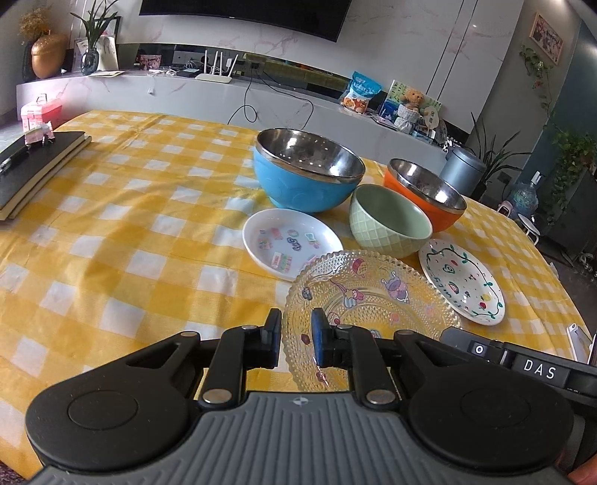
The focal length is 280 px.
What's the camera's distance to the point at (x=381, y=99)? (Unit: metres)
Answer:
1.541 meters.
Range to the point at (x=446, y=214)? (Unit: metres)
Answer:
0.309 meters.
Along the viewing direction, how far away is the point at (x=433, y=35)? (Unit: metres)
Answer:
1.201 meters.
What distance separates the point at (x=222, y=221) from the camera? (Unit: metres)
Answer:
0.270 meters.
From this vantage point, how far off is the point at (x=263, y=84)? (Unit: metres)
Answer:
1.375 meters.
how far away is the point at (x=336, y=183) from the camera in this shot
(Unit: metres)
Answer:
0.262 meters.
